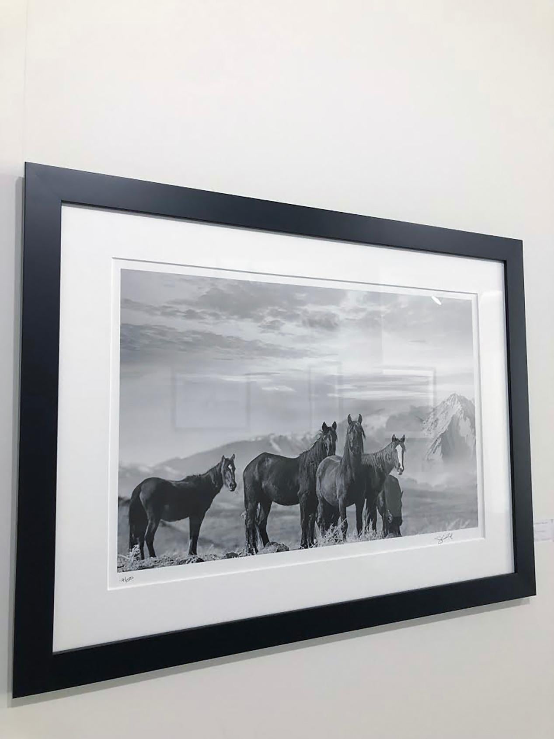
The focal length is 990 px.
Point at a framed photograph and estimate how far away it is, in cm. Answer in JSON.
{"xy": [257, 426], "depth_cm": 145.9}
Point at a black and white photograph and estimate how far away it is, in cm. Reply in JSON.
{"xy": [289, 414], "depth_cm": 148.2}
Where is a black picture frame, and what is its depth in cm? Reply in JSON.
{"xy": [46, 418], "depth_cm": 131.4}
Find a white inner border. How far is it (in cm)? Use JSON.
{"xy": [263, 575], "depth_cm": 144.7}
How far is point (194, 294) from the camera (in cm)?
143.0
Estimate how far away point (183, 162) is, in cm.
145.7
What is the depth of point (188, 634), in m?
1.383
